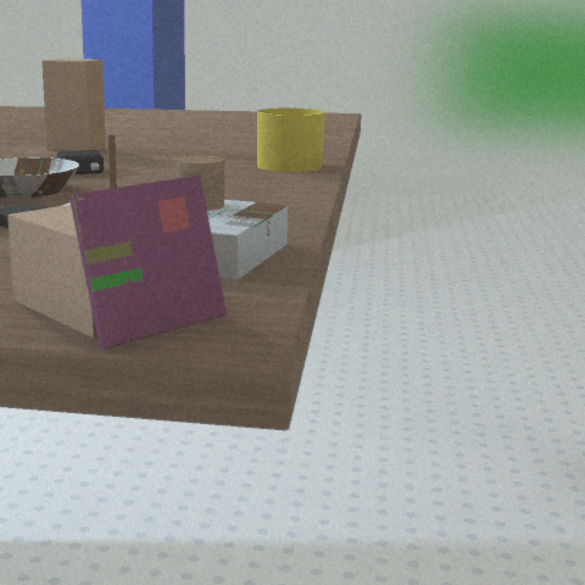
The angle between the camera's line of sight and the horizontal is 17°.
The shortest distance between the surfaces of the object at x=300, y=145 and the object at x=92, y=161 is 14.8 cm.
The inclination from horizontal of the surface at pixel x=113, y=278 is 73°.
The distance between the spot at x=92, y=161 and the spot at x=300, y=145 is 19.3 cm.
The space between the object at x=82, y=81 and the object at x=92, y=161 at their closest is 8.9 cm.
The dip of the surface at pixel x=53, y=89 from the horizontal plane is 90°.
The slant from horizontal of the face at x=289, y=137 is 89°.
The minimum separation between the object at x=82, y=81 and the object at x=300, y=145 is 18.7 cm.
